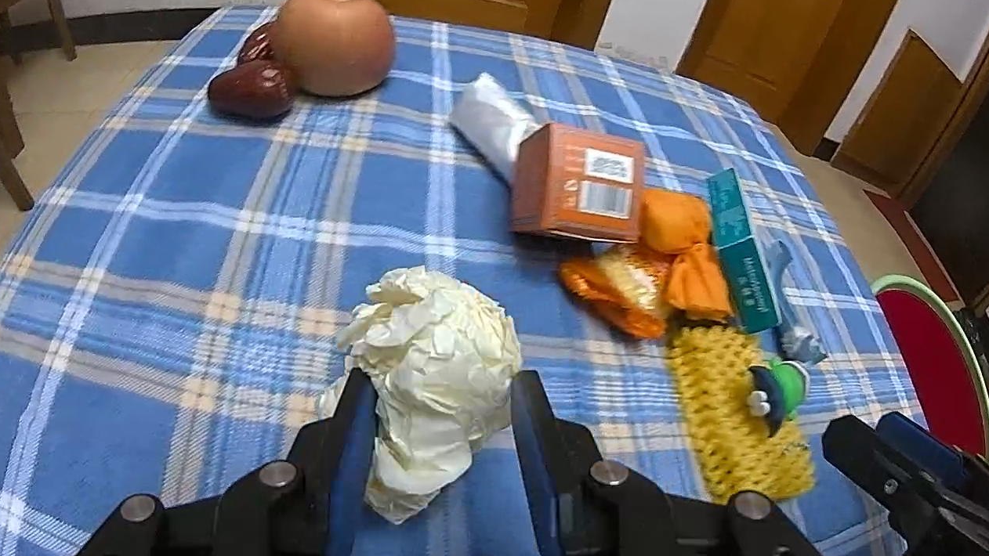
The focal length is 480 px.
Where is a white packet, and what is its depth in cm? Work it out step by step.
Position in the image: (495, 124)
Edge pixels: (474, 148), (519, 103)
Size in pixels = sqrt((519 - 474)^2 + (148 - 103)^2) = 64 px
Physical size: about 3.4 cm
Distance from the camera = focal length * physical size / size in pixels = 480 * 3.4 / 64 = 25.5 cm
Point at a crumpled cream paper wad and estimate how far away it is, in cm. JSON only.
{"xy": [436, 359], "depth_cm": 10.5}
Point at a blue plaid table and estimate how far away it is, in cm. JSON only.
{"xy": [157, 243], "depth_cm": 18.1}
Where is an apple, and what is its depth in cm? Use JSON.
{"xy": [340, 45], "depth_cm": 24.2}
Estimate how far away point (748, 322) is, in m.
0.19
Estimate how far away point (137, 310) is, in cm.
15.8
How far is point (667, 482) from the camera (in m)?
0.15
